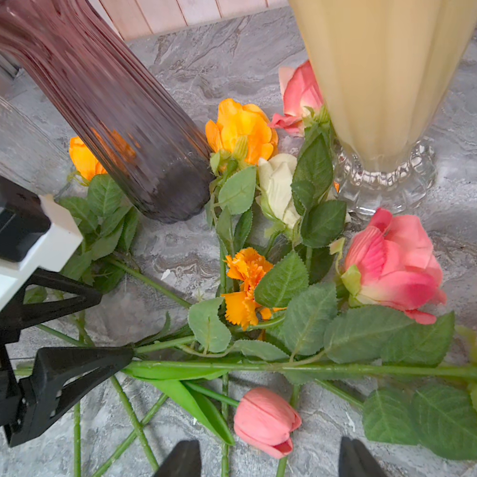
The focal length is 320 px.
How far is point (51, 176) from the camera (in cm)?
42.7
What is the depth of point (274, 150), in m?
0.340
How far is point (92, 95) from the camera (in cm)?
23.5
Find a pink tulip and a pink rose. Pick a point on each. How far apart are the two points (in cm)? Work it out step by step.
Pink tulip: pixel (266, 419), depth ≈ 22.1 cm
Pink rose: pixel (392, 273), depth ≈ 18.9 cm
Gap in the image plane ≈ 12.1 cm
Depth gap = 22.1 - 18.9 = 3.2 cm
Total distance = √(gap in the image plane² + depth gap²) = √(12.1² + 3.2²) = 12.5 cm
